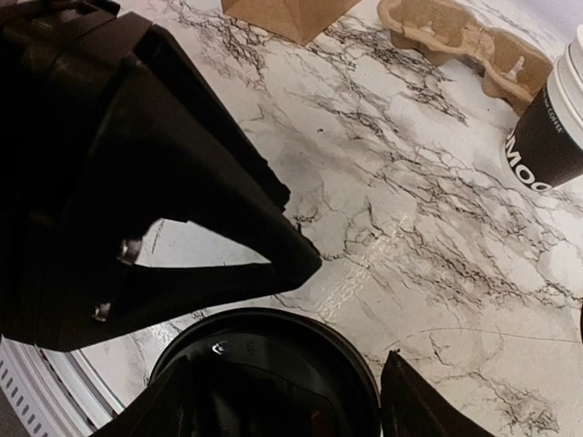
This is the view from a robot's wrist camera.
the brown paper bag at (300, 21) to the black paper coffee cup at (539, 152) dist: 9.5 inches
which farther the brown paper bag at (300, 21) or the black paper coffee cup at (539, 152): The brown paper bag
